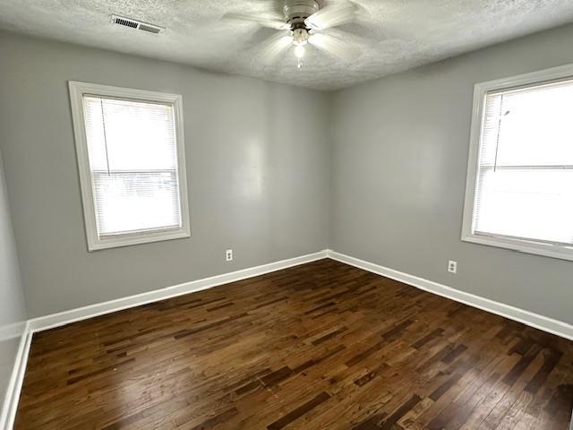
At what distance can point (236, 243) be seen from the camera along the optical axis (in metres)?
3.74

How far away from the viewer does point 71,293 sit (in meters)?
2.76

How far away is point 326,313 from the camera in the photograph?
2.87m

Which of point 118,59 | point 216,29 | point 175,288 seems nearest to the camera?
point 216,29

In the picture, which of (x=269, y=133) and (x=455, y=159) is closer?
(x=455, y=159)

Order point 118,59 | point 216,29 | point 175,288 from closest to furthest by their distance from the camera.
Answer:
1. point 216,29
2. point 118,59
3. point 175,288

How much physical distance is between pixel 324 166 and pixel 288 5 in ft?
8.98

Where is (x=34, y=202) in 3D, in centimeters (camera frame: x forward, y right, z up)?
(253, -222, 11)

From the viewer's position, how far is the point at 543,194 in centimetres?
252

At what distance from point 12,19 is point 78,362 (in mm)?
2605

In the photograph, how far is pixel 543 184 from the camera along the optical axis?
98.8 inches

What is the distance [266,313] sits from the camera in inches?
115

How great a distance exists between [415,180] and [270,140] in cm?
192

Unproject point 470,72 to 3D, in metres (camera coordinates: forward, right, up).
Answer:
(2.85, 1.83, 1.42)

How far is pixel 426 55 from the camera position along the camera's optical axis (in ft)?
9.53

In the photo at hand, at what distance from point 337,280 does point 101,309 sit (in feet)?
8.76

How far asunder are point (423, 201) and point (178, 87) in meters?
3.06

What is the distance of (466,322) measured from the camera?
2695 mm

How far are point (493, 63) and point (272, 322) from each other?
3.21m

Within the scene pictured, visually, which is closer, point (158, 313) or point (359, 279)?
point (158, 313)

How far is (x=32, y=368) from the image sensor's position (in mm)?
2107

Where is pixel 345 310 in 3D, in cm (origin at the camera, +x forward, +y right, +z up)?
(293, 60, -97)
